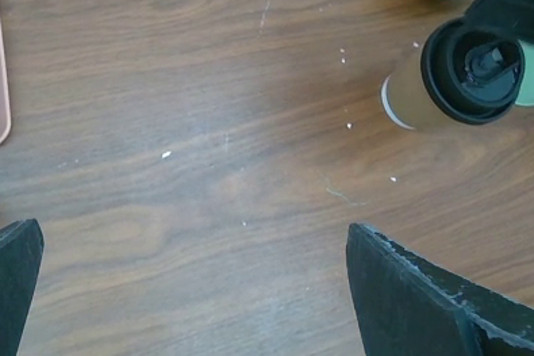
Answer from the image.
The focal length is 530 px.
Question: Does the lid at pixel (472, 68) lie within pixel columns width / 2 to width?
Answer: yes

Question: If you swept your gaze across the photo from one side edge to the other, which edge, right or left, should you start from to reach the lid as late as possible?
Answer: left

